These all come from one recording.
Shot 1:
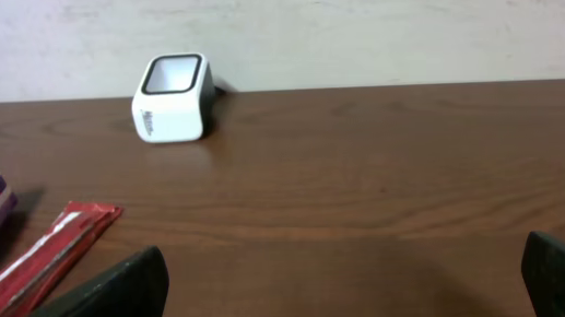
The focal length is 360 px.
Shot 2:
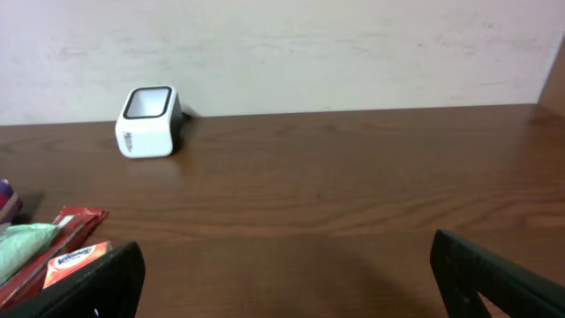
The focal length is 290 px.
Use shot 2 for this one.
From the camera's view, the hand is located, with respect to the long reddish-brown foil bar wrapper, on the right.
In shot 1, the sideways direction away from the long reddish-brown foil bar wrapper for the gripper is right.
